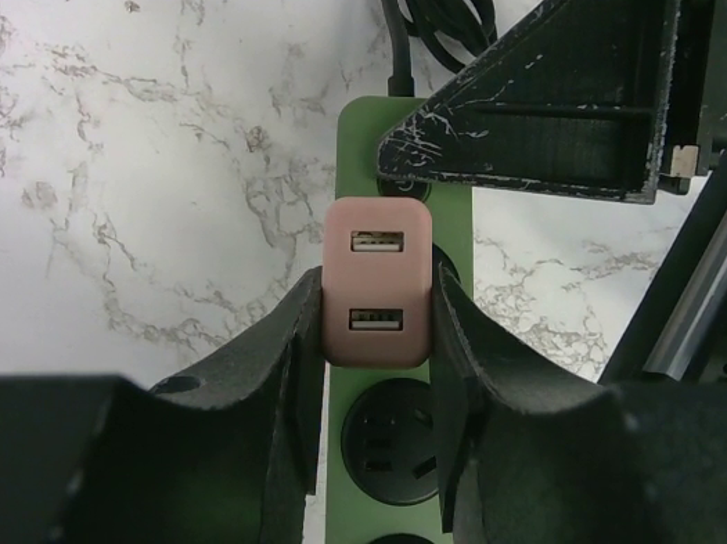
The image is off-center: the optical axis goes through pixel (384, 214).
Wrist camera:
Report x, y, z in cm for the pink USB plug, relative to the camera, with axes x right, y down, z forward.
-0.1, 0.6, 12.7
Output the position of the round socket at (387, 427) relative to the camera: x, y, z in cm, axes x right, y down, z forward.
0.1, 6.4, 16.4
